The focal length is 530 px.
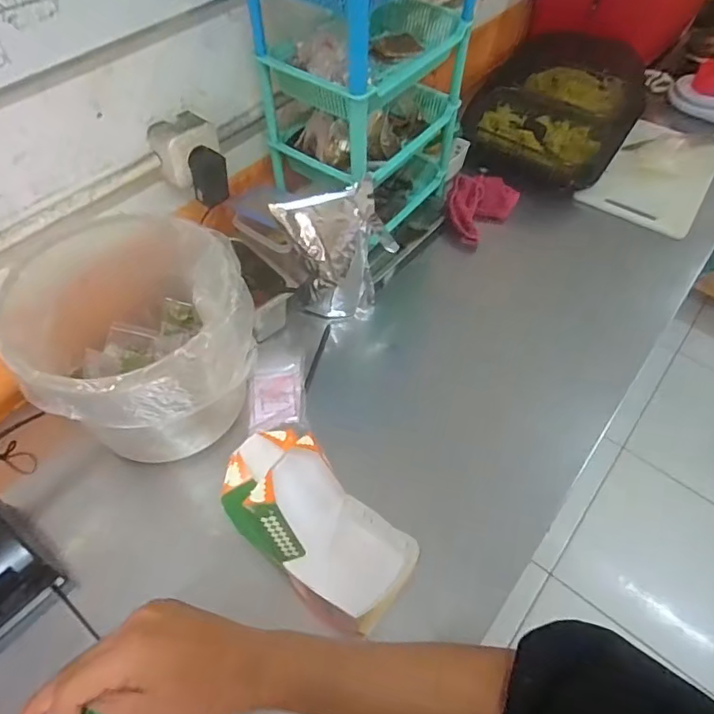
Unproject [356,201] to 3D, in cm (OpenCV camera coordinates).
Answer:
(0.0, -23.3, 78.0)

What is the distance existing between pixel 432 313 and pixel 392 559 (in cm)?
52.9

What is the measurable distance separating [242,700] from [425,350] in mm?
703

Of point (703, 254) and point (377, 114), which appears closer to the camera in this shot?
point (377, 114)

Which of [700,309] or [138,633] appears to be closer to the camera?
[138,633]

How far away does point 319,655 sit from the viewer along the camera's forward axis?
0.382 m

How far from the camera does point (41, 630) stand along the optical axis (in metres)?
0.745

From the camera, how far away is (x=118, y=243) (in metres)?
0.744

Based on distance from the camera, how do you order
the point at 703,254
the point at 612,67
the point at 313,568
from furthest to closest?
the point at 612,67, the point at 703,254, the point at 313,568

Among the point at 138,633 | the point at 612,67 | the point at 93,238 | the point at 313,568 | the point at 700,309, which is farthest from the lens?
the point at 700,309

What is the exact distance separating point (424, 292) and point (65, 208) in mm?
617

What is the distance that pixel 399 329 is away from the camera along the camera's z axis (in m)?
1.029

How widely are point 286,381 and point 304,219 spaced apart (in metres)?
0.243

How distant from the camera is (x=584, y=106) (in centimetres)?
113.0

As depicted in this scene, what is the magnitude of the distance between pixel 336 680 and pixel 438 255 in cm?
80.6

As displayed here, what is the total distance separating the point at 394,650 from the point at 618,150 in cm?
111.4

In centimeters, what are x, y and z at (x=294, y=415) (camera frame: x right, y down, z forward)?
(-9.0, 8.3, 76.1)

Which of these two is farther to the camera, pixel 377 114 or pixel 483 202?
pixel 483 202

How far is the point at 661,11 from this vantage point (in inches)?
47.92

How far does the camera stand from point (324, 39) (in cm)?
71.2

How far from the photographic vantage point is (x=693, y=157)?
3.863 ft

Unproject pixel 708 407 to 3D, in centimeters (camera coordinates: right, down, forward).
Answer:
(140.5, 20.0, 207.3)

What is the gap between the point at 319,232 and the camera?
791 millimetres
